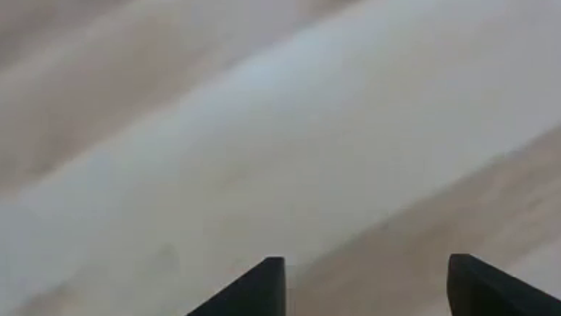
What is the depth value of point <34, 152>? Answer: 7.6 inches
Determine the distance from point <341, 273> to point <174, 264>. Answer: 2.8 inches
What's the length of the vector from point <281, 286> to point <226, 32>? Answer: 5.0 inches
Report the point-to-point distance between point <476, 293> and point <34, 152>. Answer: 6.8 inches
What depth does the camera see point <174, 264> at? Answer: 7.8 inches
Could you figure out which of point <281, 286> and point <500, 83> is farther away? Answer: Point <500, 83>
What is the depth value of point <476, 293>? Answer: 3.3 inches
How far into the scene is point <226, 32>, counting from the camera? Answer: 7.6 inches
